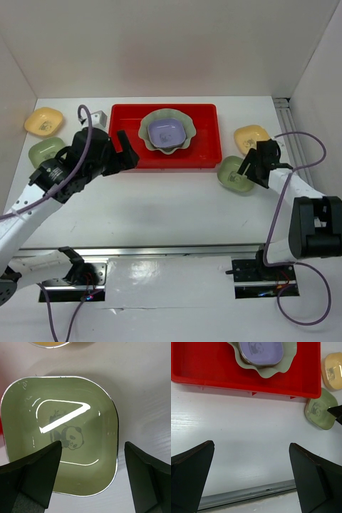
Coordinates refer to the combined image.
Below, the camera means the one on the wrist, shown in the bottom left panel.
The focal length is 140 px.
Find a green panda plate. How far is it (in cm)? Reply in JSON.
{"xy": [59, 427], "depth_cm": 19.3}
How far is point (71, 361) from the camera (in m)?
0.167
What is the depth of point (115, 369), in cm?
16.0
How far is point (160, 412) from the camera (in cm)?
16.3
